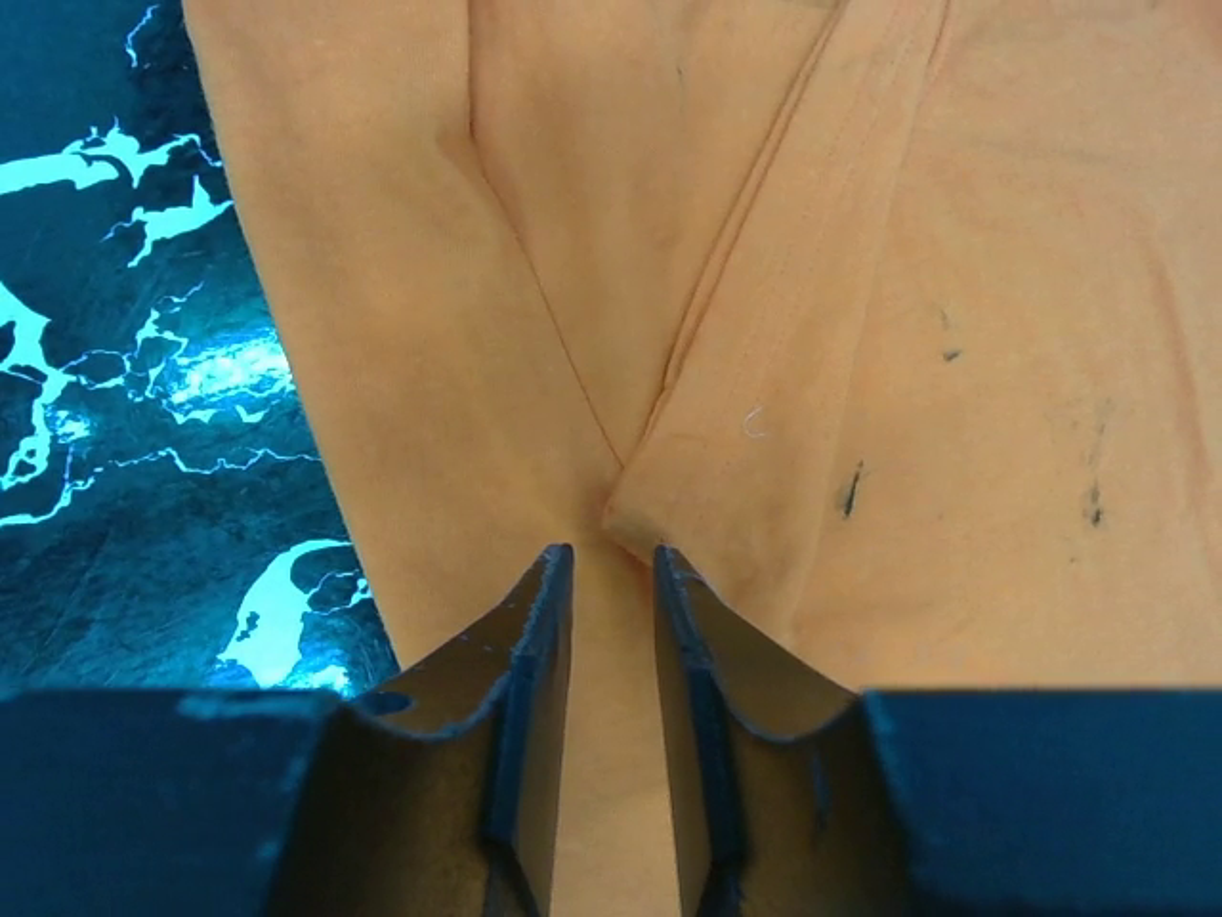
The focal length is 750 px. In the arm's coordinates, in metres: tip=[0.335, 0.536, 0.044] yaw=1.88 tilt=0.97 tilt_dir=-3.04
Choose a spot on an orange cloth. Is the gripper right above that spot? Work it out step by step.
Orange cloth: at (829, 297)
Spot straight below the gripper: (585, 558)
Gap right in the picture ≈ 0.061 m
Gap up in the picture ≈ 0.062 m
Picture right, in the arm's axes = (cos(yaw), sin(yaw)) = (cos(1.88), sin(1.88)) = (-0.304, 0.953)
Picture up, in the arm's axes = (-sin(yaw), cos(yaw)) = (-0.953, -0.304)
Move = gap right * picture right + gap up * picture up = 0.061 * (-0.304, 0.953) + 0.062 * (-0.953, -0.304) = (-0.078, 0.039) m
Target = tip + move = (0.335, 0.536) + (-0.078, 0.039) = (0.257, 0.575) m
Distance to move = sqrt((-0.078)^2 + 0.039^2) = 0.087 m
Lined up (within 0.02 m)? 0.087 >= 0.02, so no
